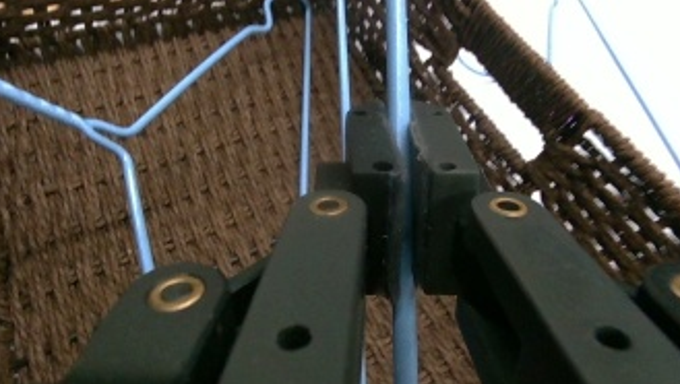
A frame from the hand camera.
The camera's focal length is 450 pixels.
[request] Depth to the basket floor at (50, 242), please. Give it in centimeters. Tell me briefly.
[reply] The camera sees the basket floor at (50, 242) at a depth of 22.7 cm.
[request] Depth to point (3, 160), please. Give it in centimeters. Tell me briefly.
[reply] The camera sees point (3, 160) at a depth of 24.3 cm.
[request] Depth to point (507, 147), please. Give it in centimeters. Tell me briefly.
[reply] The camera sees point (507, 147) at a depth of 25.2 cm.
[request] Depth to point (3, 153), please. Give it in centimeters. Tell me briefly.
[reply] The camera sees point (3, 153) at a depth of 24.5 cm.
